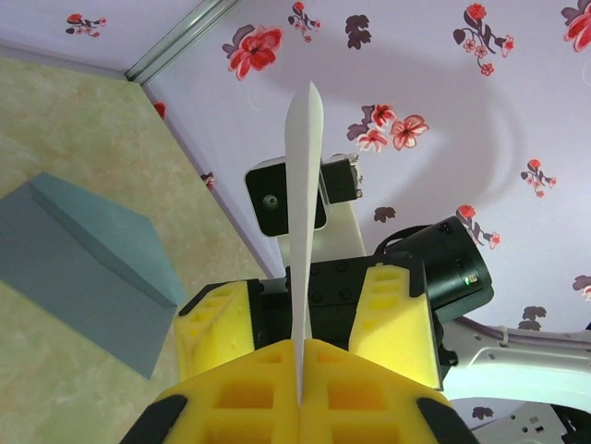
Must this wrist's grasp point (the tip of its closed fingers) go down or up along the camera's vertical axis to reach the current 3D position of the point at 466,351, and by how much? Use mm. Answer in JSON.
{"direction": "down", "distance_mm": 79}

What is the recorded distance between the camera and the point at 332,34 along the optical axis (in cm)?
65.1

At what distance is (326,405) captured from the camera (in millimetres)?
62

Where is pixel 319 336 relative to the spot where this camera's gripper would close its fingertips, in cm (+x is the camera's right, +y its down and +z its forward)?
(1.2, 3.3, 10.5)

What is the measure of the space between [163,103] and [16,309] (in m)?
0.540

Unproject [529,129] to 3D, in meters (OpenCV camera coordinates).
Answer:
(0.411, -0.161, 0.631)

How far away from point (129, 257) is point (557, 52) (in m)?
0.729

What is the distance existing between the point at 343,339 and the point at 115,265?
326mm

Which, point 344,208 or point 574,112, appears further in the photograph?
point 574,112

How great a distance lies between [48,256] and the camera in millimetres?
355

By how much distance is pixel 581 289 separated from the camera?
2.228 ft

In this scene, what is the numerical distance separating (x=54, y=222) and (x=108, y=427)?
0.697 feet

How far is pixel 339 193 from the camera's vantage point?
0.200 m

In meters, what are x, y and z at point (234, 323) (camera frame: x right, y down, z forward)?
(-0.029, 0.048, 0.172)

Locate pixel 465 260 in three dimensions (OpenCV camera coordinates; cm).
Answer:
(11.3, 2.6, 24.1)

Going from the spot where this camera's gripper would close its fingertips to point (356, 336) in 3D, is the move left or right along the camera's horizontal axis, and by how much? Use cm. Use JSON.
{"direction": "right", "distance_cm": 1.9}

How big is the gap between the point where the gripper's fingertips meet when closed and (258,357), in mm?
18

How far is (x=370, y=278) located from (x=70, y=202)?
14.64 inches

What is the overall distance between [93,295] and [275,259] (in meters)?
0.435

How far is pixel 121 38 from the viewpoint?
1.983 feet

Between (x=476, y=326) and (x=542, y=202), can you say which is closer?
(x=476, y=326)

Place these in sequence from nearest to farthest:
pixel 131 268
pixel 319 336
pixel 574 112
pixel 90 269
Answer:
pixel 319 336
pixel 90 269
pixel 131 268
pixel 574 112

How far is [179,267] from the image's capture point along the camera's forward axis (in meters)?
0.518

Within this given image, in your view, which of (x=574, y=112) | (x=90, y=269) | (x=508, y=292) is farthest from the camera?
(x=508, y=292)

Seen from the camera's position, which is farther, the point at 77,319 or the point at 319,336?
the point at 77,319

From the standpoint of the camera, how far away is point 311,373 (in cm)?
7.3

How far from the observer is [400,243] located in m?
0.270
